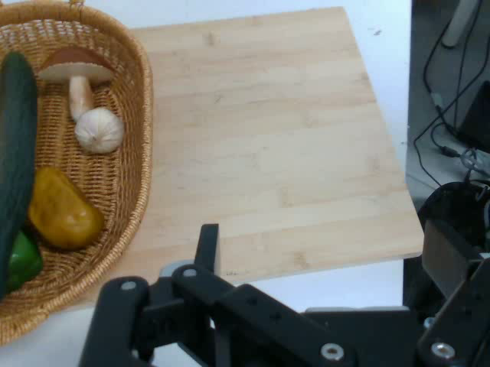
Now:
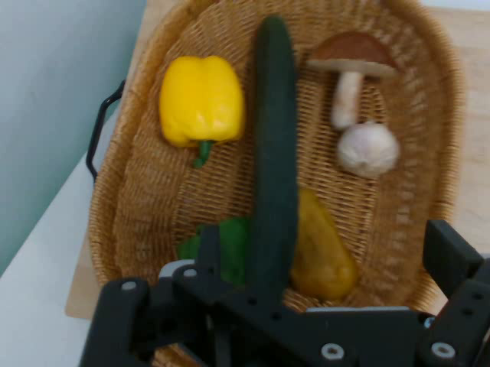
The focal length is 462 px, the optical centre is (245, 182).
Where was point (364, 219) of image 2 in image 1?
[112, 185]
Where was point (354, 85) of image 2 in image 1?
[80, 85]
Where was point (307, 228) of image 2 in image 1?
[48, 192]
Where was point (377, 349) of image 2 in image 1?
on the gripper
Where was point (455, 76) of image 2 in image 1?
[142, 60]
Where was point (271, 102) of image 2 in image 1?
[7, 107]
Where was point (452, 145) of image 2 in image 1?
[146, 105]
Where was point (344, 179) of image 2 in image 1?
[93, 159]
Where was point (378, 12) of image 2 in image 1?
[91, 33]
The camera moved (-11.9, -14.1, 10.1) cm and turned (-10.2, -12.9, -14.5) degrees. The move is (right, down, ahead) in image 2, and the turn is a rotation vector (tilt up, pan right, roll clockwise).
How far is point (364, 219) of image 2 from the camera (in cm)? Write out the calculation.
In image 1: (112, 185)
Lens distortion: small
Without the rotation = (112, 185) rotated by (10.2, 12.9, 14.5) degrees = (231, 84)
Parallax in y = 84 - 219 = -135 px
Pixels from centre = 84 - 182 = -98 px
Depth = (focal length * move down - pixels from centre * move ahead) / parallax = (462 * (-14.1) - (-98) * 10.1) / (-135) = (-6514.2 - (-989.8)) / (-135) = -5524.4 / (-135) = 40.9 cm
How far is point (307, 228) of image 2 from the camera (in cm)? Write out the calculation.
In image 1: (48, 192)
Lens distortion: small
Without the rotation = (48, 192) rotated by (10.2, 12.9, 14.5) degrees = (172, 77)
Parallax in y = 77 - 228 = -151 px
Pixels from centre = 77 - 182 = -105 px
Depth = (focal length * move down - pixels from centre * move ahead) / parallax = (462 * (-14.1) - (-105) * 10.1) / (-151) = (-6514.2 - (-1060.5)) / (-151) = -5453.7 / (-151) = 36.1 cm
